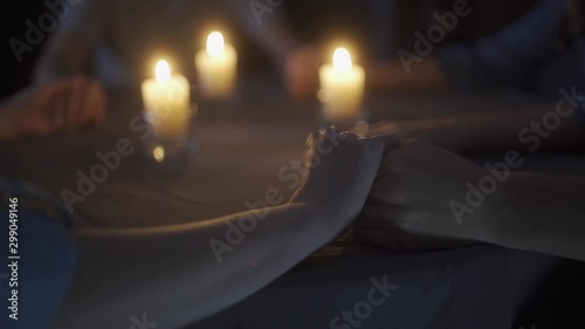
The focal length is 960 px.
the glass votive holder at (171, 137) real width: 5.8 cm
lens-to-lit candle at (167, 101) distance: 111.9 cm
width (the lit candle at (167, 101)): 5.4 cm
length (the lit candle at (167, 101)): 8.8 cm
